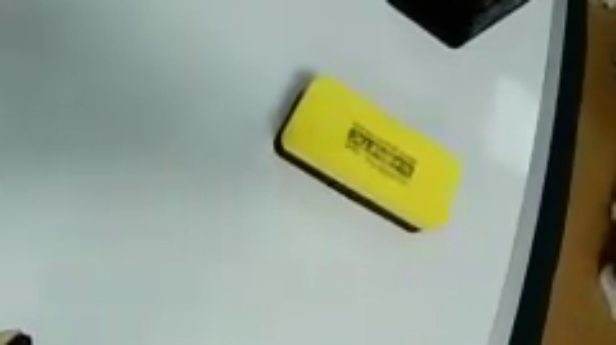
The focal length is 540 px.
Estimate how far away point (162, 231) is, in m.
0.267
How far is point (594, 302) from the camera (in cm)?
142.3
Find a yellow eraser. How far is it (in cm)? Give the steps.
Pixel: (338, 136)
Edge pixels: (295, 109), (451, 202)
Apparent size = sqrt((451 - 295)^2 + (202 - 109)^2) = 182 px
Physical size: about 10.9 cm
Distance = focal length * physical size / apparent size = 540 * 10.9 / 182 = 32.3 cm
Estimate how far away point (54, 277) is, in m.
0.235
